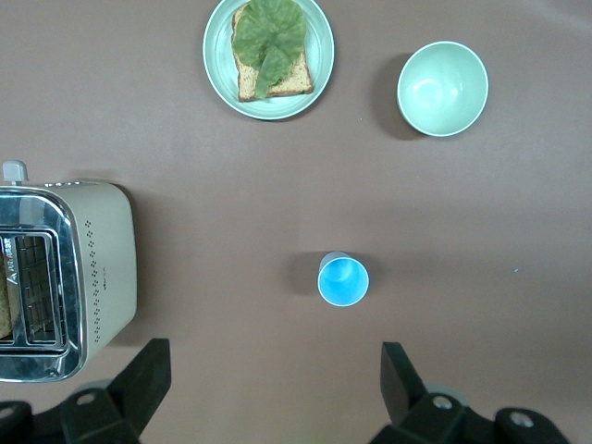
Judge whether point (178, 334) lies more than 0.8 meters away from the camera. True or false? False.
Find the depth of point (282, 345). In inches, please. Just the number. 25.5
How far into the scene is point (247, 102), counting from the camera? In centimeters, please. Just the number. 56.7
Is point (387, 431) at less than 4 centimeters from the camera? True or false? False.
